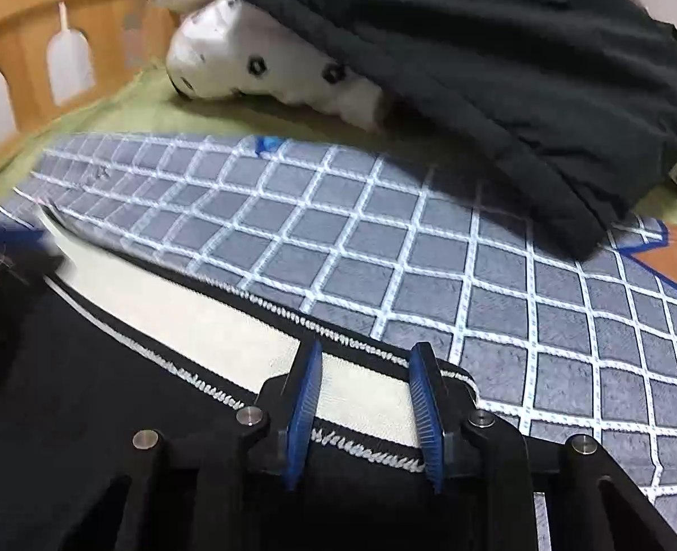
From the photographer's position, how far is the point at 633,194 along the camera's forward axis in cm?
18.3

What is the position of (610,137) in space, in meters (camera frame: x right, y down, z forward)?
(0.190, -0.097, 0.175)

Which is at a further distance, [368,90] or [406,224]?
[368,90]

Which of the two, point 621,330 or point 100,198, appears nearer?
point 621,330

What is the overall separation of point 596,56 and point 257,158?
29.5 cm

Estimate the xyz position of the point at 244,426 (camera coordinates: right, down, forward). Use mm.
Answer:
(-23, 36, 75)

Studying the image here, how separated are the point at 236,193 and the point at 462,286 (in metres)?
0.188

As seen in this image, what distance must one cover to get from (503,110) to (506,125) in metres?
0.012

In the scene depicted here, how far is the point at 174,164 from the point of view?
30.1cm

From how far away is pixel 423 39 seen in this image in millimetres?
217

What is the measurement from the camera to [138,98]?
58.2 cm

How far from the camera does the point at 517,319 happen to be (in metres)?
0.178

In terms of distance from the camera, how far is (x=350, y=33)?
23.5cm

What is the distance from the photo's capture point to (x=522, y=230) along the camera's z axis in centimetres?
22.8

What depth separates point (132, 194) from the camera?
287 mm

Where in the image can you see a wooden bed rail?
(21, 44)

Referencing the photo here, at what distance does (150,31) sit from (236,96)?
60.0cm
